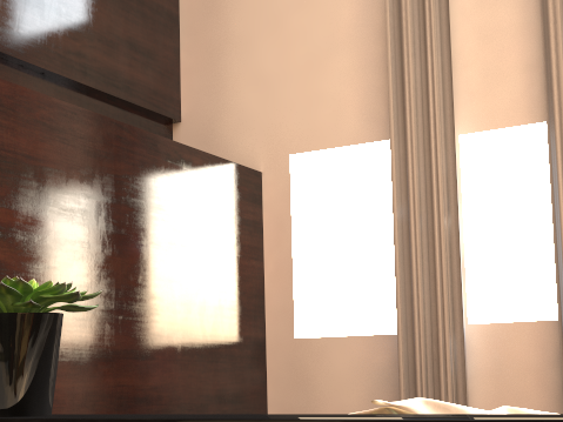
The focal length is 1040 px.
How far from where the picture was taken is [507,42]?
19.6ft

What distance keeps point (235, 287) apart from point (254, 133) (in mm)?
1072

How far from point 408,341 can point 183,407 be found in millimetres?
1335

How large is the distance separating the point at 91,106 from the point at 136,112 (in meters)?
0.48

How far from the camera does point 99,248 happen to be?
16.3 ft

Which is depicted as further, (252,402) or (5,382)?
(252,402)

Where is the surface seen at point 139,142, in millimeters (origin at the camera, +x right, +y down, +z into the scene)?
(-735, -354, 5376)

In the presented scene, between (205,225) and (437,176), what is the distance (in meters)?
1.32

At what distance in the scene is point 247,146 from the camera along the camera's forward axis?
665 cm

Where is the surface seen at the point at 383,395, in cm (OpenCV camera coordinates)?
(58, 105, 600)

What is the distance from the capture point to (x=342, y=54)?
643 cm

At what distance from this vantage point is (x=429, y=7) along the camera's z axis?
610 centimetres

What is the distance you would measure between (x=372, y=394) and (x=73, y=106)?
2438 mm

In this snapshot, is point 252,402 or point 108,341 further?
point 252,402

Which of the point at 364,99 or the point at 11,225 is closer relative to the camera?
the point at 11,225

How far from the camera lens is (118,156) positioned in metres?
5.19

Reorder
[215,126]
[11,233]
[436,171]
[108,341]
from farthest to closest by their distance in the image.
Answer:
[215,126], [436,171], [108,341], [11,233]

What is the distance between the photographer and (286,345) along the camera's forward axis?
6.33 meters

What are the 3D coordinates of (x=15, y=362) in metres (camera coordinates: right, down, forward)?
(-0.37, 0.21, 1.42)

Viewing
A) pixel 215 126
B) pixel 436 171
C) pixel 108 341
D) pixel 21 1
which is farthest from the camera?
pixel 215 126

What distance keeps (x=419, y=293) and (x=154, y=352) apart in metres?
1.55

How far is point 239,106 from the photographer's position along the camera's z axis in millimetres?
6716

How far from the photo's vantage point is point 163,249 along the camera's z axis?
548 centimetres
